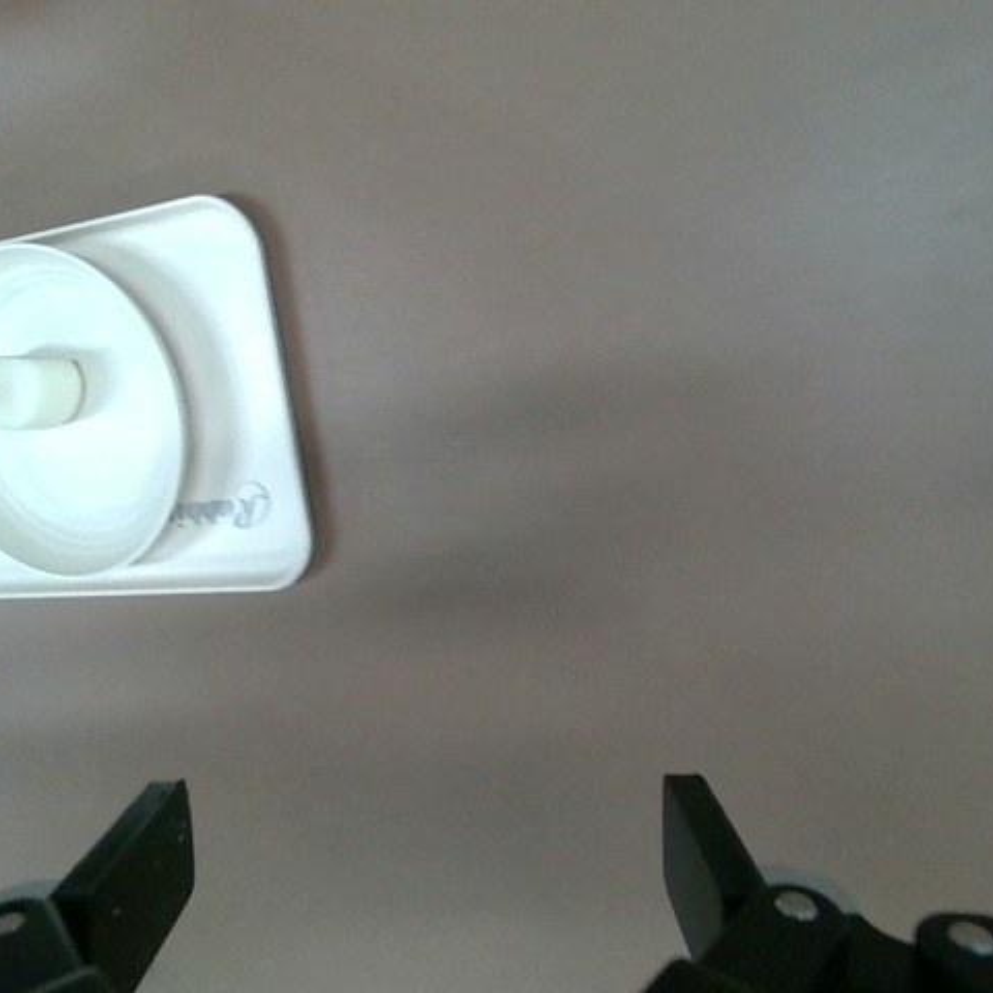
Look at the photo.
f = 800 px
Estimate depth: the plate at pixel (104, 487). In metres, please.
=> 0.49 metres.
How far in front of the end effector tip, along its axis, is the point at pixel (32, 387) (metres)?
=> 0.30 metres.
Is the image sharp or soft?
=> Somewhat soft and grainy
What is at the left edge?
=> It's a white, round-cornered tray holding a round white dish with a pale cylindrical piece in the middle.
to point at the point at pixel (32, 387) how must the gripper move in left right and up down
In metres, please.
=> 0.24 metres to the left, 0.09 metres up.
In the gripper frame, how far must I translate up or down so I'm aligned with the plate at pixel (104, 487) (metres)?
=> 0.03 metres up.
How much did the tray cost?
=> The photo can't tell us what the tray cost.
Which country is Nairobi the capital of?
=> Nairobi is the capital of Kenya.
